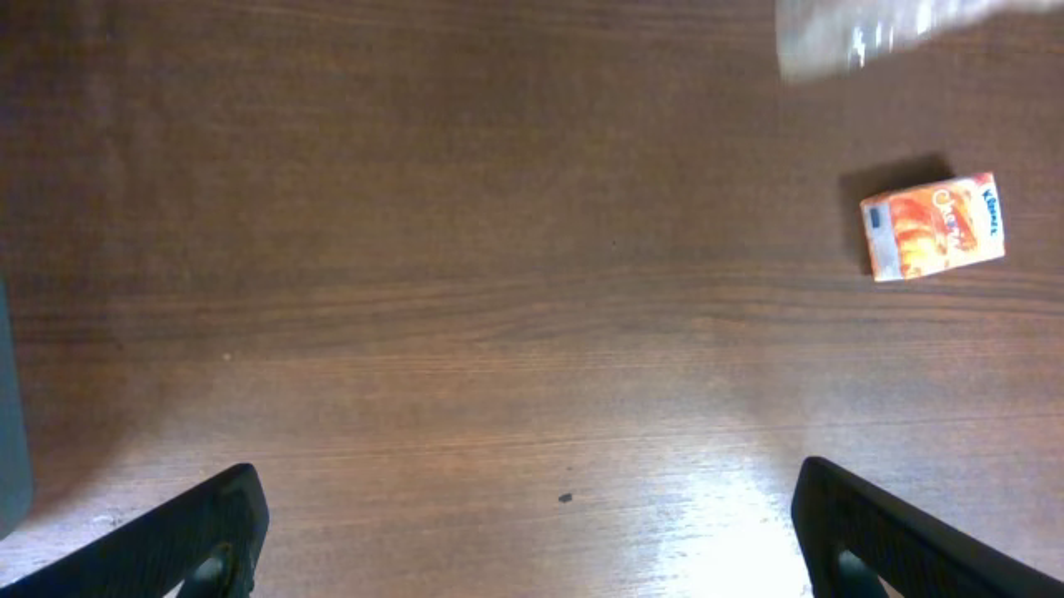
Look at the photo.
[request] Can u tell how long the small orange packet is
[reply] about 79 mm
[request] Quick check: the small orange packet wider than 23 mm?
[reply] yes
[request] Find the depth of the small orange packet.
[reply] about 318 mm
